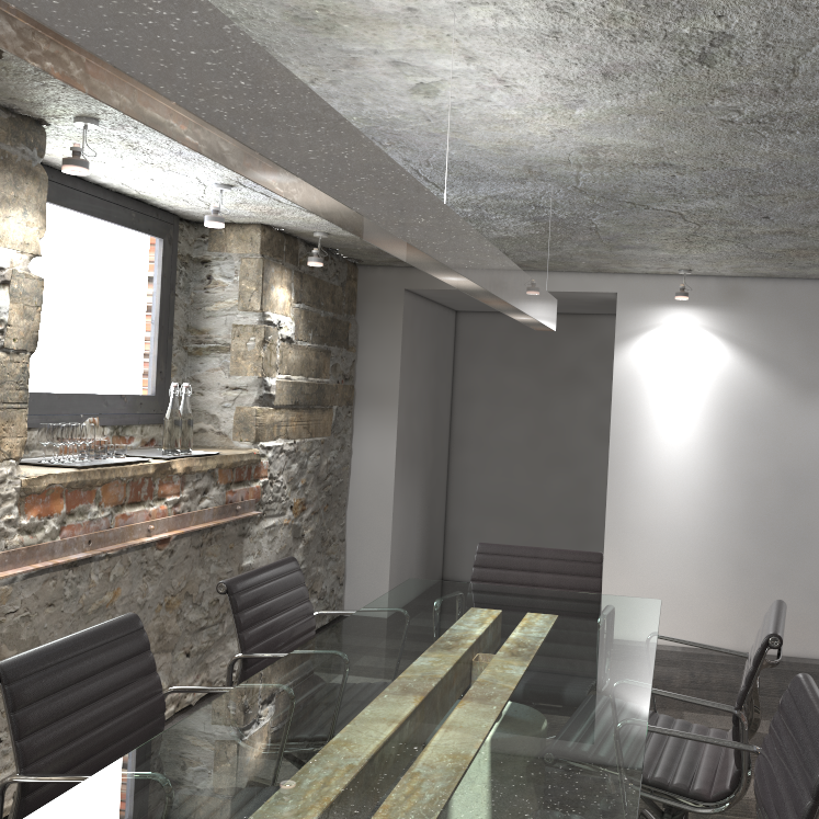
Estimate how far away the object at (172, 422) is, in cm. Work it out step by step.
Edges: (174, 381), (171, 454)
Physical size ≈ 30.0 cm
Apparent size = sqrt((174 - 171)^2 + (454 - 381)^2) = 73 px
Focal length ≈ 970 px
Depth = focal length * physical size / apparent size = 970 * 30.0 / 73 = 398.6 cm
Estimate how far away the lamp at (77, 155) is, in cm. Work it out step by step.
Edges: (86, 115), (73, 176)
Physical size ≈ 18.7 cm
Apparent size = sqrt((86 - 73)^2 + (176 - 115)^2) = 62 px
Depth = focal length * physical size / apparent size = 970 * 18.7 / 62 = 292.6 cm
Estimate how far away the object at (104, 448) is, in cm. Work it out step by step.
Edges: (77, 450), (126, 446)
Physical size ≈ 18.4 cm
Apparent size = sqrt((126 - 77)^2 + (450 - 446)^2) = 49 px
Depth = focal length * physical size / apparent size = 970 * 18.4 / 49 = 364.2 cm
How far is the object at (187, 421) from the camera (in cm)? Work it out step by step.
Edges: (186, 382), (186, 453)
Physical size ≈ 29.9 cm
Apparent size = 453 - 382 = 71 px
Depth = focal length * physical size / apparent size = 970 * 29.9 / 71 = 408.5 cm
